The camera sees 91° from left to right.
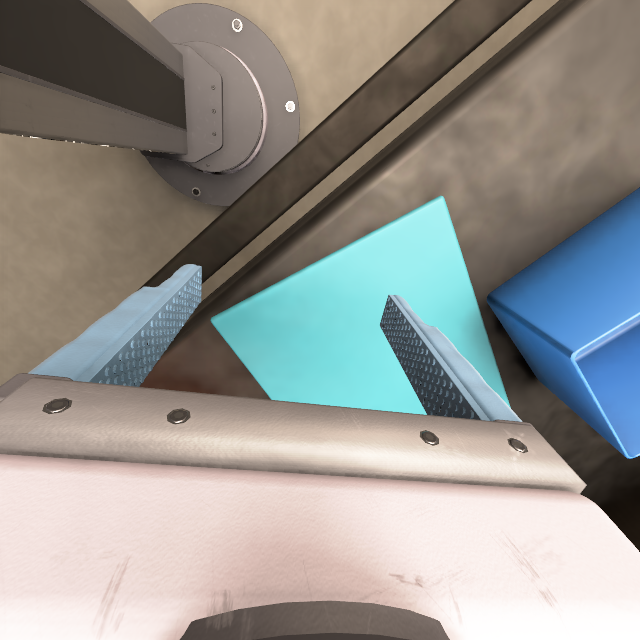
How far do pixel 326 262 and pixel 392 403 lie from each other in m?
0.215

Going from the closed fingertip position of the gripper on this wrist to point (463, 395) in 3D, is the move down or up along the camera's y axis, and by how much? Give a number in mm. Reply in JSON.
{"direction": "down", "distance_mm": 43}

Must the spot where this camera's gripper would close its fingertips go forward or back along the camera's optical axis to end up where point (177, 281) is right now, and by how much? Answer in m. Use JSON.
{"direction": "back", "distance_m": 0.044}

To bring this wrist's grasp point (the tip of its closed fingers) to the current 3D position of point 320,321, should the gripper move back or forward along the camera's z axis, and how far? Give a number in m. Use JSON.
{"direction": "forward", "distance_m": 0.152}

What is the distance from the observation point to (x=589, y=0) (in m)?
0.257

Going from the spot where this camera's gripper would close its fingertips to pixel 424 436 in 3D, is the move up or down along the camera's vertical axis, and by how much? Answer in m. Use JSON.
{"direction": "down", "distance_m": 0.043}

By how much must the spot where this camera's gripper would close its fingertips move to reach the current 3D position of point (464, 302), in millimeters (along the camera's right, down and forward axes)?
(182, -5, 153)

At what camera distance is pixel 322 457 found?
0.214ft

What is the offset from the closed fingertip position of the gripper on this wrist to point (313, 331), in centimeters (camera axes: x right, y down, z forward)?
(0.8, 2.8, 15.7)

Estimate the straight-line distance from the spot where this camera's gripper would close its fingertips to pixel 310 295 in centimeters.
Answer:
13.8

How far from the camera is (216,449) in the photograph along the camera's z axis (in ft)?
0.204

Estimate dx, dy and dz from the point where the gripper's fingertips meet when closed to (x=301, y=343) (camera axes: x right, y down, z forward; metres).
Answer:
(-0.006, 0.043, 0.163)

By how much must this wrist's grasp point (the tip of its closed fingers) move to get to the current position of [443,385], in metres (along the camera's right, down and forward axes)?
(0.067, 0.042, -0.078)

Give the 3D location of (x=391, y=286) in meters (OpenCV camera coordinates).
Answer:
(0.079, -0.037, 0.346)

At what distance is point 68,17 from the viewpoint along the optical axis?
1.242 ft

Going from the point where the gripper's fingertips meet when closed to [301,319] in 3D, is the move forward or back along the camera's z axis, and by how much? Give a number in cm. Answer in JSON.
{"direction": "forward", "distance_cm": 14.9}

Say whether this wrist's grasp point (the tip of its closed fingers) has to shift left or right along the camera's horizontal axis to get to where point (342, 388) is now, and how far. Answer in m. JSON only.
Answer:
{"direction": "right", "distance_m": 0.045}

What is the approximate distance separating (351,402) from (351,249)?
0.204 meters

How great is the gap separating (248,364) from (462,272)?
0.878ft

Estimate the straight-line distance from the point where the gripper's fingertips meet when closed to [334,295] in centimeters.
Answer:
14.3
